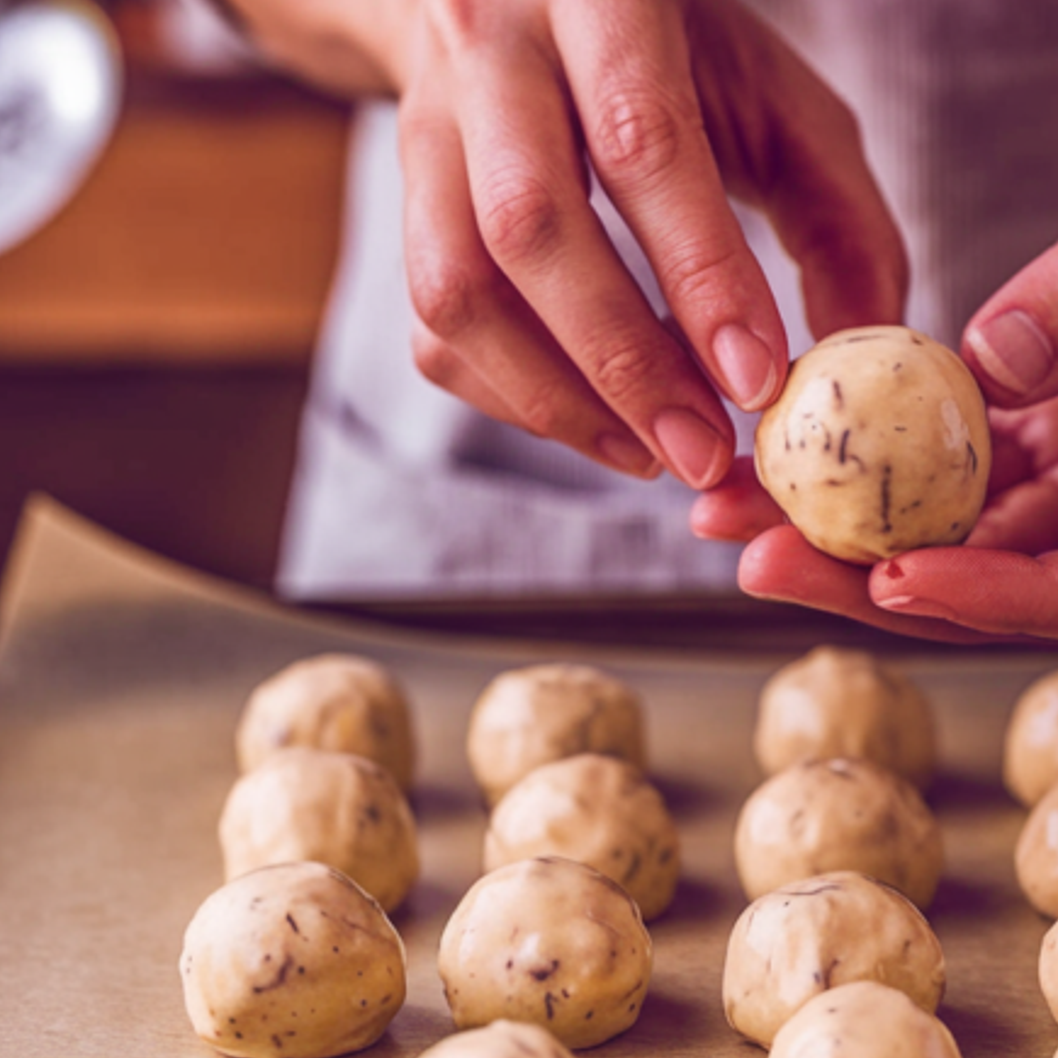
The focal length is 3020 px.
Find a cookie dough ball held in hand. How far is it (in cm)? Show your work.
Location: (876, 446)
Opposite edges: (801, 531), (954, 356)
Apparent size = √((954 - 801)² + (531 - 356)²) = 232 px
Real size ≈ 3.7 cm
Depth = focal length × real size / apparent size = 3020 × 3.7 / 232 = 48.2 cm
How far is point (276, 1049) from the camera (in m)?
0.480
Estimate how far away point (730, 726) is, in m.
0.614
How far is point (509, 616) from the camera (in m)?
0.640
